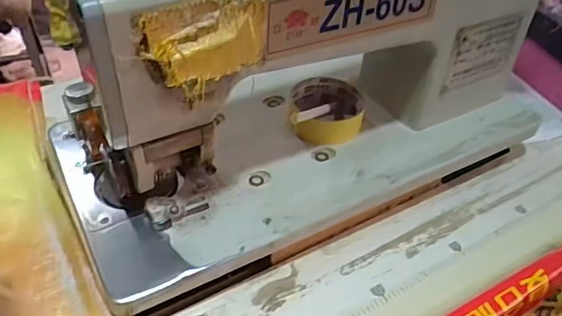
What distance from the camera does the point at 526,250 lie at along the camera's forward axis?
0.488 metres

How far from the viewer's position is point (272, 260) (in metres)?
0.457

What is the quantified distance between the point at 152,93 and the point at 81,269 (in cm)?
16.8

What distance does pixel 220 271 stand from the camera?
15.54 inches

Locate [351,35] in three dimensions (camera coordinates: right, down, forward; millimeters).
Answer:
(57, -100, 397)

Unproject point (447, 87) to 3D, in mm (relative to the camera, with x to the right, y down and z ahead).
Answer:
(177, -75, 517)

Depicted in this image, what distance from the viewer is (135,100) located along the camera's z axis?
33.5 centimetres

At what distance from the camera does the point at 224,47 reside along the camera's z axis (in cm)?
32.8

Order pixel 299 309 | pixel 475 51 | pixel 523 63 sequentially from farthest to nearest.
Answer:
1. pixel 523 63
2. pixel 475 51
3. pixel 299 309

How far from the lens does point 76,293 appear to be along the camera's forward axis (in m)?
0.385

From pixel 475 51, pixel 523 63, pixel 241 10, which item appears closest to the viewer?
pixel 241 10

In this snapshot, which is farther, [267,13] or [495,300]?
[495,300]

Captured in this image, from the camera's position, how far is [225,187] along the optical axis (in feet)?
1.490

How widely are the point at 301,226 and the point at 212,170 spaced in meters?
0.093

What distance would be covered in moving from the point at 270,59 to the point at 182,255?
0.172 metres

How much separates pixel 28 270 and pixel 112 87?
183 millimetres

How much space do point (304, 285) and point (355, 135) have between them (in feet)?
0.555

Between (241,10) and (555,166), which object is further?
(555,166)

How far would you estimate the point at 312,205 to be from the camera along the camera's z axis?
437 mm

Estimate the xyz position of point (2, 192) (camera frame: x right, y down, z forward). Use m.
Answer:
(-0.262, 0.032, 0.457)

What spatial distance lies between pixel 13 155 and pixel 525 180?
21.86 inches

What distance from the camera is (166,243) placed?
0.406 m

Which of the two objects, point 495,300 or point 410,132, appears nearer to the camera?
point 495,300
